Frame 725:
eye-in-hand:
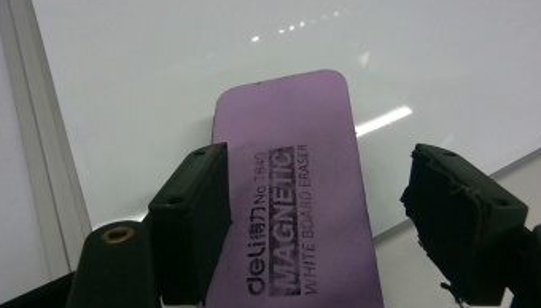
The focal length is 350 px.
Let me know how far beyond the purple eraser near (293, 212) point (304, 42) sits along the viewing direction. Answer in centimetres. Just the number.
8.8
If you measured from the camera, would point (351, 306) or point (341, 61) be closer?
point (351, 306)
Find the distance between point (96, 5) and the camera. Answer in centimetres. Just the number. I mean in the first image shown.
19.9
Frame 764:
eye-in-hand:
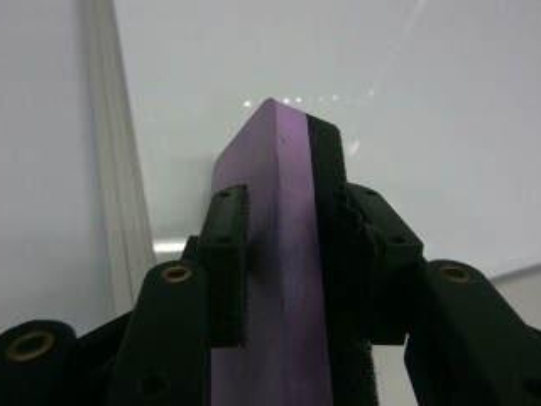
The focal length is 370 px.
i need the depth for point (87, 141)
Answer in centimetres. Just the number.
17.3
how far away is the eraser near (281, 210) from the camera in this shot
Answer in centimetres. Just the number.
9.6
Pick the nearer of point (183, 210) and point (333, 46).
point (183, 210)
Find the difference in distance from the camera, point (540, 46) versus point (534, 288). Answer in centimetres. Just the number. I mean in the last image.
10.1
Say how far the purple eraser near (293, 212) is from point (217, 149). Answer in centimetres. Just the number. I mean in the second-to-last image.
2.8
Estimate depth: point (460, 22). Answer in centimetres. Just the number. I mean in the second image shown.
27.1
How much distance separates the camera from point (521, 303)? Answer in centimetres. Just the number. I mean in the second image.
16.8
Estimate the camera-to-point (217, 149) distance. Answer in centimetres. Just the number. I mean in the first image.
9.6
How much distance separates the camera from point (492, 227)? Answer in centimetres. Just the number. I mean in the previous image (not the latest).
6.7
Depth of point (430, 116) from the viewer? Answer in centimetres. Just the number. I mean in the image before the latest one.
16.5
